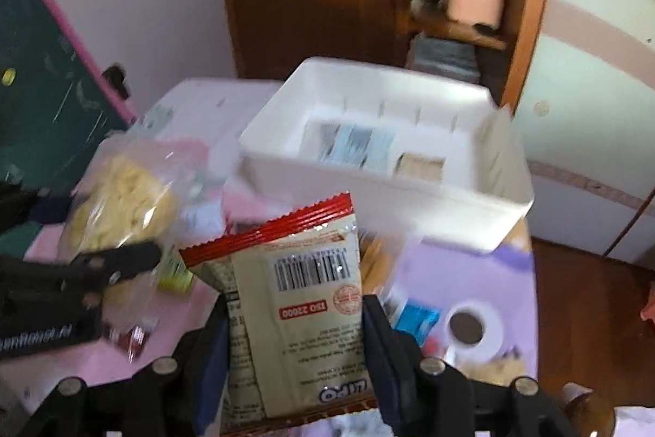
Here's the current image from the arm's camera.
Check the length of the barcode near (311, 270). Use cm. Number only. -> 2.4
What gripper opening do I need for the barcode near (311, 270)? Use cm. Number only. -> 1.1
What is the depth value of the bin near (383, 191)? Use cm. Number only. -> 31.5
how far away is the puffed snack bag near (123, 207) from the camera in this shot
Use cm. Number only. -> 16.4
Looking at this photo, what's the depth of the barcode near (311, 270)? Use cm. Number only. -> 10.8
